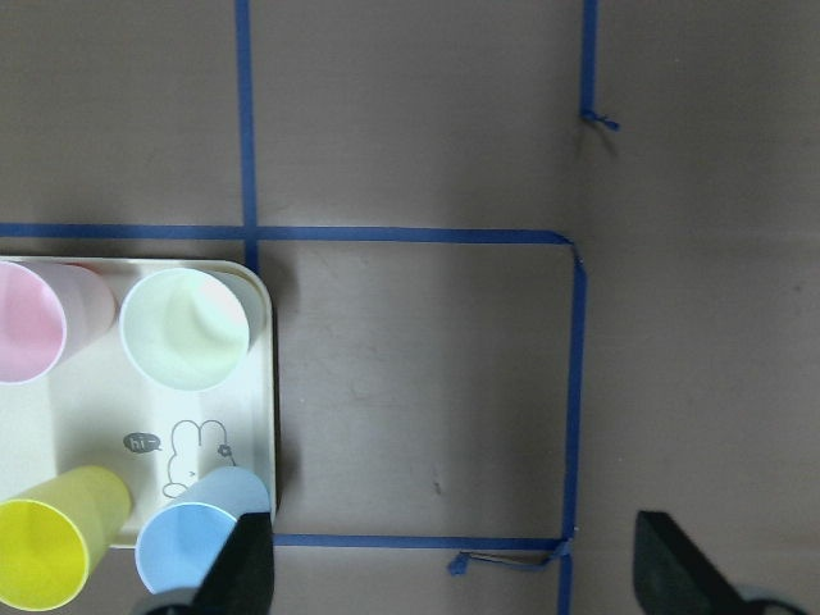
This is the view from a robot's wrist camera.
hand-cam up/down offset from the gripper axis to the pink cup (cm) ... 1.6 up
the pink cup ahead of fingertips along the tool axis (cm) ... 26.7
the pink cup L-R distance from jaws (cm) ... 27.6 left
